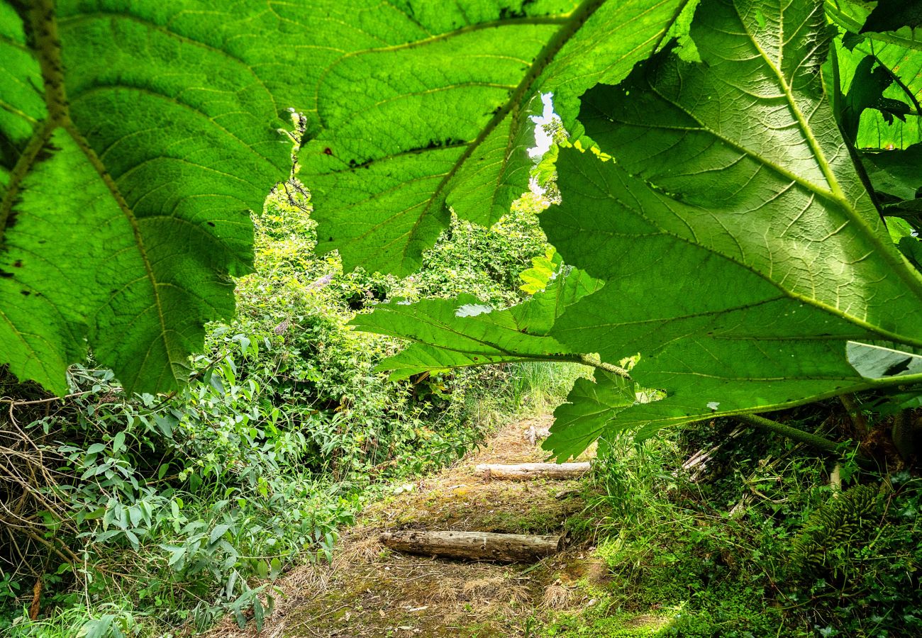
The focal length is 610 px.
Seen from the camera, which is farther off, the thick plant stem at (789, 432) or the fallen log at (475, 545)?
fallen log
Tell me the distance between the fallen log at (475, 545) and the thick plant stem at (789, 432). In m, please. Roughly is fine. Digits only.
2.5
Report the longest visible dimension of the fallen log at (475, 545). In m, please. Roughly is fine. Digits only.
1.1
